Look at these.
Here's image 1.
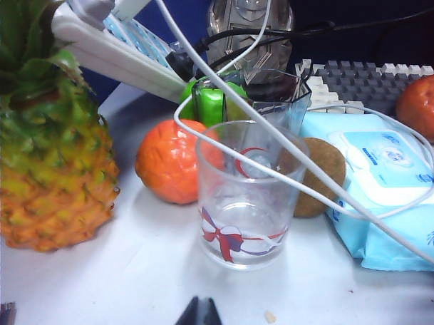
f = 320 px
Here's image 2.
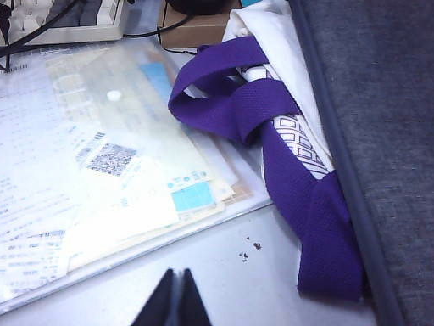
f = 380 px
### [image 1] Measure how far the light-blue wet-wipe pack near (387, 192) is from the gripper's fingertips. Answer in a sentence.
The light-blue wet-wipe pack near (387, 192) lies roughly 0.225 m from the fingertips.

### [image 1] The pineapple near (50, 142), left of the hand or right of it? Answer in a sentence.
To line up with the pineapple near (50, 142), the gripper must shift left.

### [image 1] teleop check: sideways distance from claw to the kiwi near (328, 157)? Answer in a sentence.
Taken left-right from the claw, the kiwi near (328, 157) is located 0.085 m right.

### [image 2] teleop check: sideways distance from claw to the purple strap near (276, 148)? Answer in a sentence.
Laterally, the purple strap near (276, 148) lies away from the gripper tips by 0.047 m right.

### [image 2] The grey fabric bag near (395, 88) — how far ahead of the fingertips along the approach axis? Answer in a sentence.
Projected onto the approach axis, the distance from the fingertips to the grey fabric bag near (395, 88) comes to 0.163 m.

